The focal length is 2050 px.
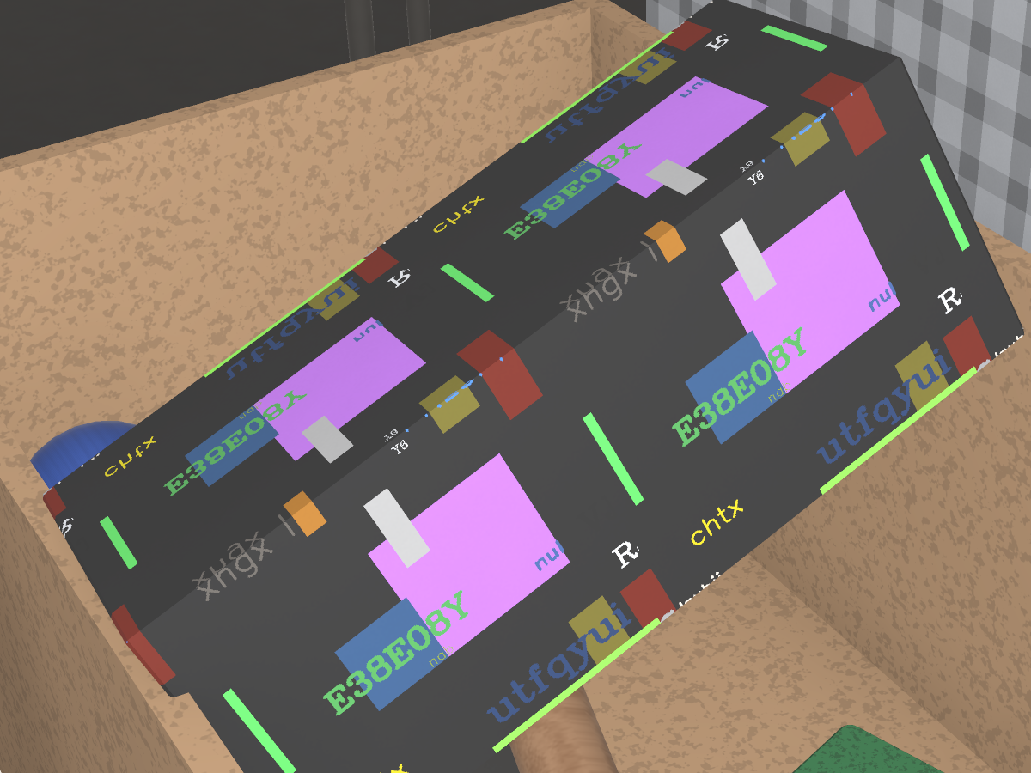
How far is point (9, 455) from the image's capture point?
477mm

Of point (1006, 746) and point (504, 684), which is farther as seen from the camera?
point (1006, 746)

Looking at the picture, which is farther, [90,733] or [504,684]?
[90,733]

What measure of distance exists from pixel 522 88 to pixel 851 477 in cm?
16.9

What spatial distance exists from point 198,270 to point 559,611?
0.252 meters

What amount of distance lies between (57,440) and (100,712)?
0.552ft

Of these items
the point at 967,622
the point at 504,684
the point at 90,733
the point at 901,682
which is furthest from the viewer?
the point at 901,682

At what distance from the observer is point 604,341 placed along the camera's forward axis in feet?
1.376

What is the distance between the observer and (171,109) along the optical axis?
2712 mm

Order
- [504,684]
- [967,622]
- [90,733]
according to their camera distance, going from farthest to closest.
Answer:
[967,622], [90,733], [504,684]

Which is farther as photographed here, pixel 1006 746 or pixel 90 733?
pixel 1006 746

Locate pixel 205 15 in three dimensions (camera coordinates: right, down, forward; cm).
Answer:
(-44.8, -53.7, 296.8)

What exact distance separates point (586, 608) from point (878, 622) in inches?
8.91

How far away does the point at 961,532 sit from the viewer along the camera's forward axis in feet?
1.925

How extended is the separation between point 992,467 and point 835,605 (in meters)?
0.112

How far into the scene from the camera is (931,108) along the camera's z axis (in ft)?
2.966

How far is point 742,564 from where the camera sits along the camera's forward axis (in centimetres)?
69.7

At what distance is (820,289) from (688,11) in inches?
25.02

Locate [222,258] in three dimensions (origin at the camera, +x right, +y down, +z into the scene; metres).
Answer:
(-0.093, -0.041, 0.650)

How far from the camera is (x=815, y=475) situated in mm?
453

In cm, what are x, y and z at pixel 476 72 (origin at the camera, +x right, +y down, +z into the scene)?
(-1.3, -10.2, 66.7)

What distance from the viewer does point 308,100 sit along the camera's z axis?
0.639 meters

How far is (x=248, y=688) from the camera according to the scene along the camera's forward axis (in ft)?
1.350
